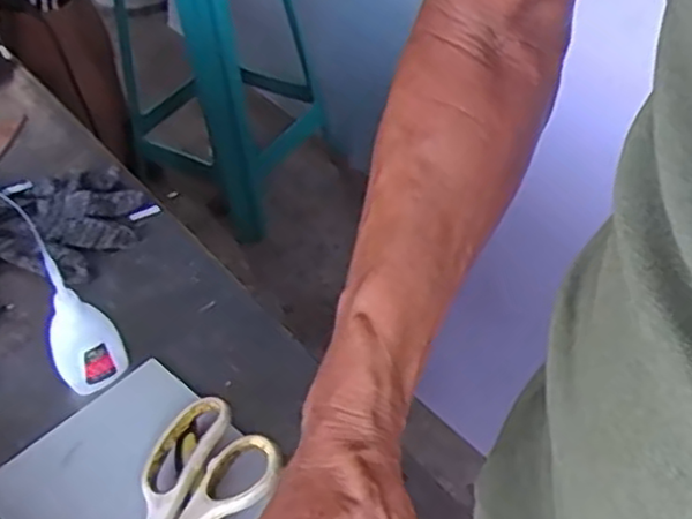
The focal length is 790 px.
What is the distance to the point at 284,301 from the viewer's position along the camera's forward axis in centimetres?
165.5

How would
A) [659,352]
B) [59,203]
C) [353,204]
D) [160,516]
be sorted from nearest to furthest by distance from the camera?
[659,352] < [160,516] < [59,203] < [353,204]

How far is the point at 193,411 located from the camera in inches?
19.59

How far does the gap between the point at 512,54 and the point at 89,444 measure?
35.3 centimetres

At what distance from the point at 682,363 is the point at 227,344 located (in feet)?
1.28

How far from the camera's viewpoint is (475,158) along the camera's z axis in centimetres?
38.2

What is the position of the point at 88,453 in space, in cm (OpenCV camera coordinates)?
(-16.6, 12.5, 50.6)

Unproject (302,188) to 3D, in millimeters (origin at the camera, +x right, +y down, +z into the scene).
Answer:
(-102, -166, 1875)

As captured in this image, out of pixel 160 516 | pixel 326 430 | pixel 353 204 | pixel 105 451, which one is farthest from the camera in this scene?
pixel 353 204

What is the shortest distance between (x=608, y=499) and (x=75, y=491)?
0.35 m

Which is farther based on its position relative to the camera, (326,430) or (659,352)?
(326,430)

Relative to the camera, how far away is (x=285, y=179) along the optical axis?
6.071 feet

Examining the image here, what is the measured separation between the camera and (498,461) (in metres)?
0.41

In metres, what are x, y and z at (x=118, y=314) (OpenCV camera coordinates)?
(-0.169, 0.041, 0.588)

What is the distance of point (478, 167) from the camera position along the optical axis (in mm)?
384

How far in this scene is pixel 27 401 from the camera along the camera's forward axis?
544mm

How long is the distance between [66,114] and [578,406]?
643 mm

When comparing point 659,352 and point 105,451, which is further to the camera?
point 105,451

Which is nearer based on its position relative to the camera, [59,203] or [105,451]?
[105,451]

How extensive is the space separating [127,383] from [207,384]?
2.14 inches

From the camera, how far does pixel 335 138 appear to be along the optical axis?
1.91 metres

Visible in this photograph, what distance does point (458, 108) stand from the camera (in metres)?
0.38

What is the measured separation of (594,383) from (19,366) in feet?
1.42
